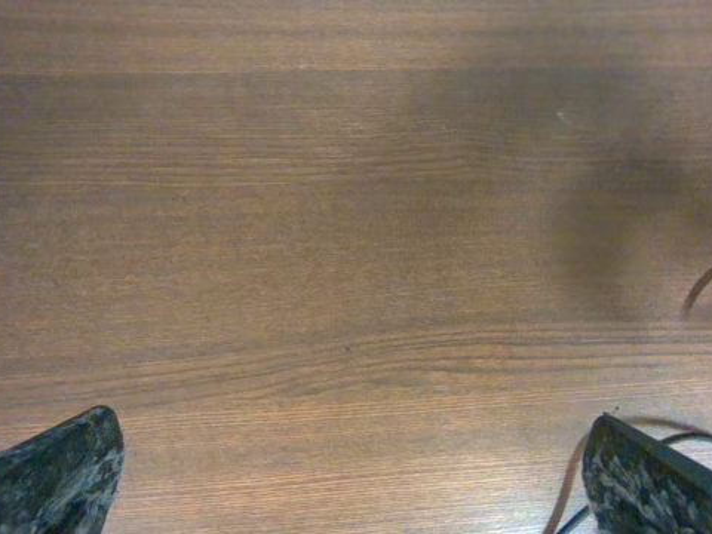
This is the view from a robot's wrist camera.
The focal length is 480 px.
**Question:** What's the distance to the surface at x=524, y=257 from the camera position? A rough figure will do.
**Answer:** From where the picture was taken, the surface at x=524, y=257 is about 0.40 meters away.

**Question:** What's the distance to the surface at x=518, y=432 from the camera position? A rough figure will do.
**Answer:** From where the picture was taken, the surface at x=518, y=432 is about 0.37 meters away.

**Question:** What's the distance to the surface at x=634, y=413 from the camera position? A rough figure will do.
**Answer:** From where the picture was taken, the surface at x=634, y=413 is about 0.38 meters away.

